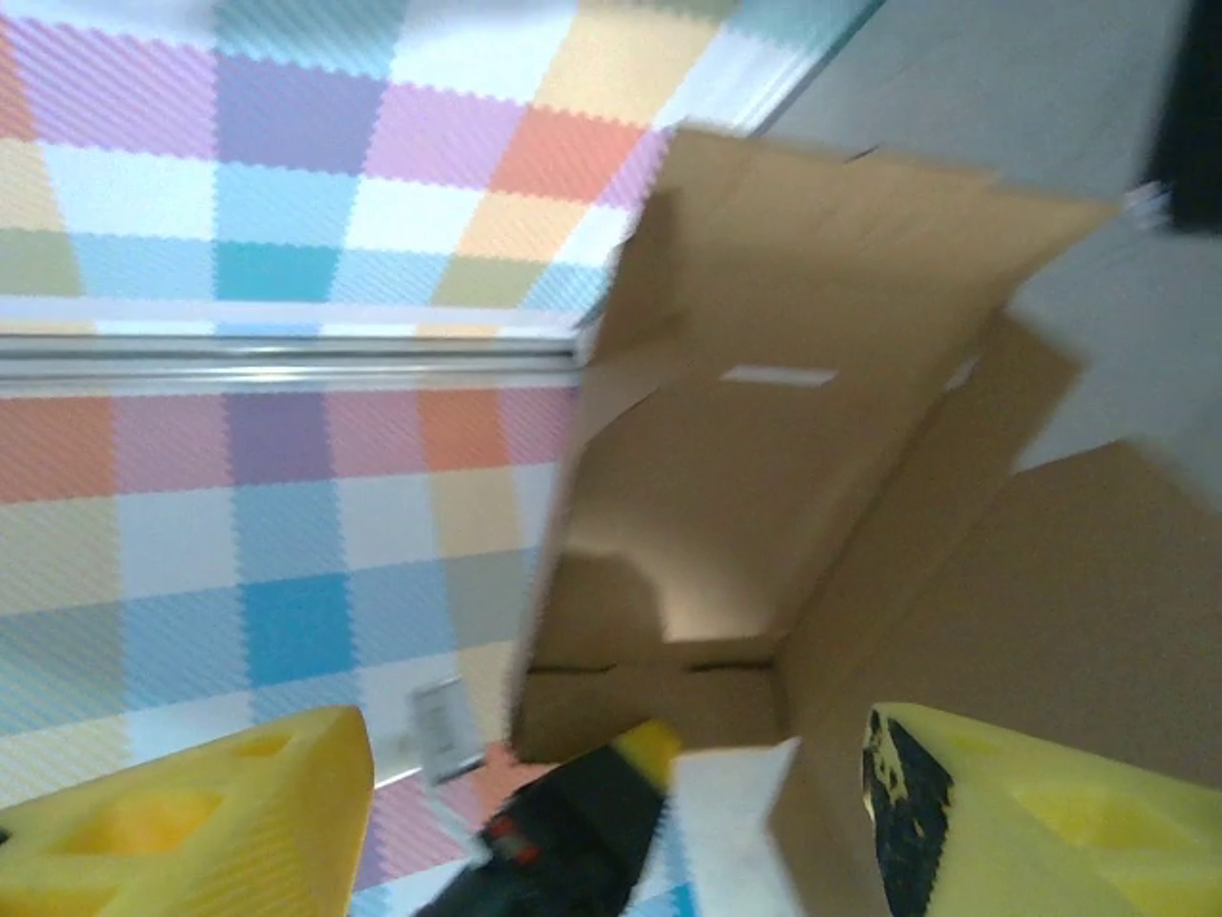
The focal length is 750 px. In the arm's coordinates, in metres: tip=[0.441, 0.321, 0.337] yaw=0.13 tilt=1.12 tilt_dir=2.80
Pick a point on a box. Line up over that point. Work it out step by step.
Box: at (802, 440)
Spot straight below the gripper: right of the picture
Gap right in the picture ≈ -0.133 m
Gap up in the picture ≈ 0.035 m
Picture right, in the arm's axes = (cos(yaw), sin(yaw)) = (cos(0.13), sin(0.13)) = (0.992, 0.130)
Picture up, in the arm's axes = (-sin(yaw), cos(yaw)) = (-0.130, 0.992)
Move = gap right × picture right + gap up × picture up = -0.133 × (0.992, 0.130) + 0.035 × (-0.130, 0.992) = (-0.136, 0.017) m
Target = tip + move = (0.441, 0.321) + (-0.136, 0.017) = (0.305, 0.338) m
Length of the move = √((-0.136)² + 0.017²) = 0.137 m
Already lined up (within 0.02 m)? 0.137 ≥ 0.02, so no
